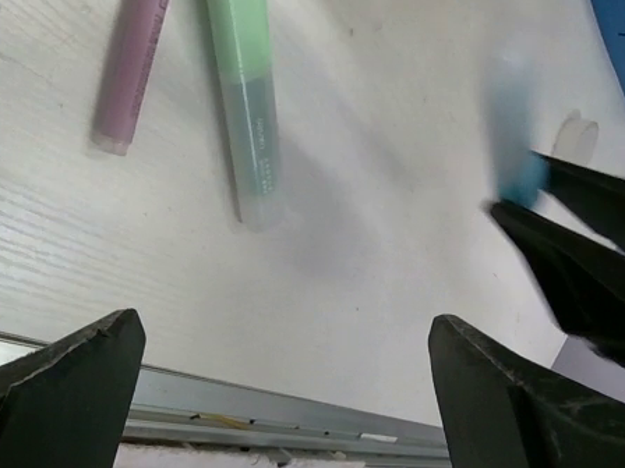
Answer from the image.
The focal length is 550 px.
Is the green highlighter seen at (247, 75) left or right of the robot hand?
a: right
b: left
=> b
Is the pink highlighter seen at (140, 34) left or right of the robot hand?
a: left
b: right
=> a
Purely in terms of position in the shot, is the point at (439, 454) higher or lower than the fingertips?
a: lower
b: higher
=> a
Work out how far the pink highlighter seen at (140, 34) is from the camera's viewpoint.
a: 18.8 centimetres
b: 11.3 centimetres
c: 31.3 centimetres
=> a
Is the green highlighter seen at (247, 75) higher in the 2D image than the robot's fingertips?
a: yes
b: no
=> a
